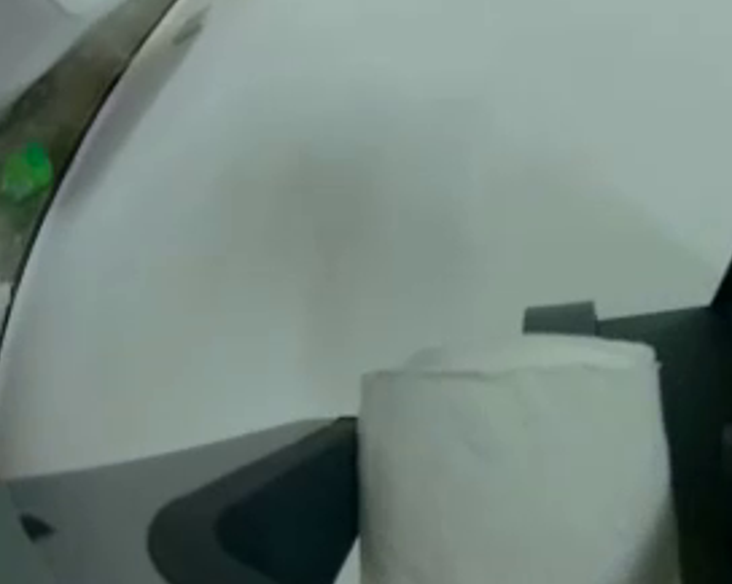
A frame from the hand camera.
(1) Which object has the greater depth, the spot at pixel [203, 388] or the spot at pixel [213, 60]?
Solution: The spot at pixel [213, 60], it's more distant.
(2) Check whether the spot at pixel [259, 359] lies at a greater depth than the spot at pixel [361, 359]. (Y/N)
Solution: Y
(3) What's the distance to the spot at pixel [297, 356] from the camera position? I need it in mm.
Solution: Depth: 283 millimeters.
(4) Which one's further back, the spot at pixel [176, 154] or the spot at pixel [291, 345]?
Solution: the spot at pixel [176, 154]
